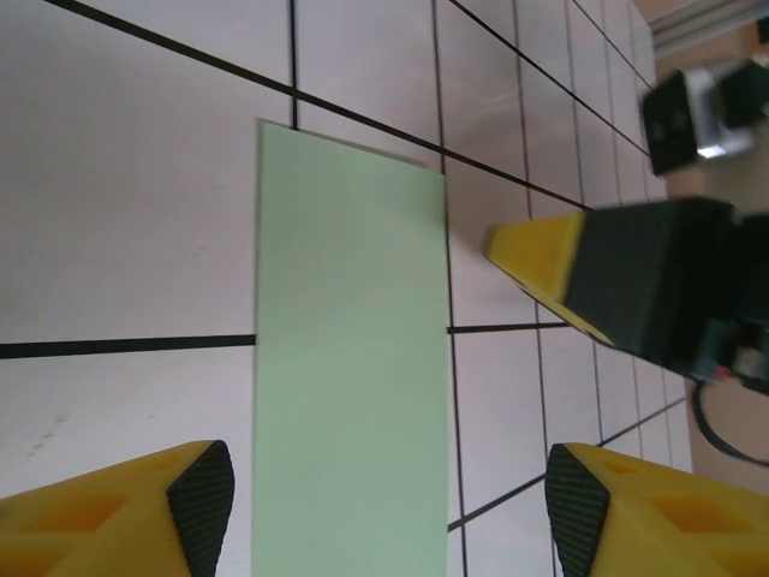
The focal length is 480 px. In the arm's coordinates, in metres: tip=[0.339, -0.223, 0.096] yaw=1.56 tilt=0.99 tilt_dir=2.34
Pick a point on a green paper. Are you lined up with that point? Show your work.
Green paper: pixel (351, 492)
Where the gripper would land if lowered straight down: (190, 428)
Error right in the image ~ 0.070 m
Error up in the image ~ -0.031 m
Image right, in the arm's axes = (cos(yaw), sin(yaw)) = (cos(1.56), sin(1.56)) = (0.011, 1.000)
Image up, in the arm's axes = (-sin(yaw), cos(yaw)) = (-1.000, 0.011)
Move = error right * image right + error up * image up = 0.070 * (0.011, 1.000) + (-0.031) * (-1.000, 0.011) = (0.032, 0.070) m
Goal = tip + move = (0.339, -0.223) + (0.032, 0.070) = (0.371, -0.153) m
Length of the move = sqrt(0.032**2 + 0.070**2) = 0.077 m
Lined up (within 0.02 m)? 0.077 >= 0.02, so no
